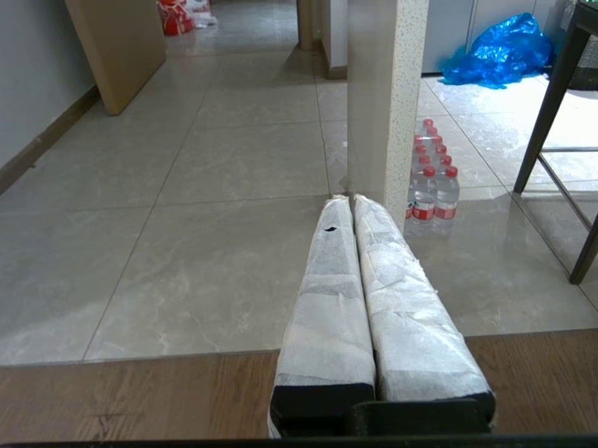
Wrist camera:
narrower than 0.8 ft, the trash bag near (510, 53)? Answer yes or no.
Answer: No
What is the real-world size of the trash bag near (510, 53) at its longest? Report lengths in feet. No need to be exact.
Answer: 2 ft
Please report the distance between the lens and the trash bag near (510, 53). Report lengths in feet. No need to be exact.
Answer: 7 ft
